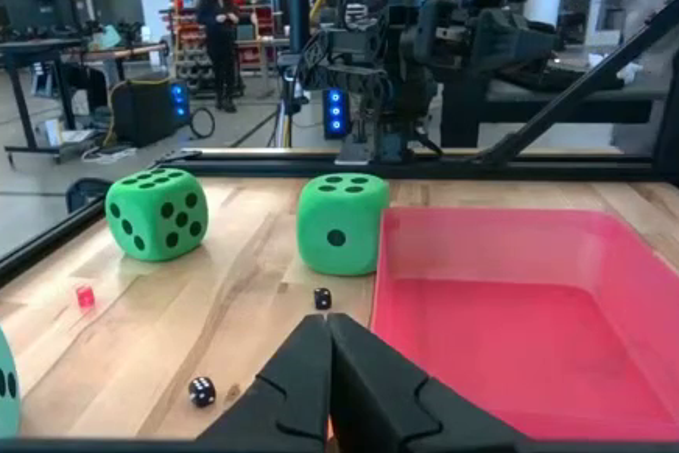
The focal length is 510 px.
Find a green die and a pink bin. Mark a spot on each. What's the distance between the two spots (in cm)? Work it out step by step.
Green die: at (154, 201), depth ≈ 49.7 cm
Pink bin: at (534, 307), depth ≈ 41.0 cm
Gap in the image plane ≈ 34.5 cm
Depth gap = 49.7 - 41.0 = 8.7 cm
Distance = √(gap in the image plane² + depth gap²) = √(34.5² + 8.7²) = 35.6 cm
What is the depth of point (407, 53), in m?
0.650
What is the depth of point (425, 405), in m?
0.065
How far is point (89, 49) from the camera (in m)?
4.466
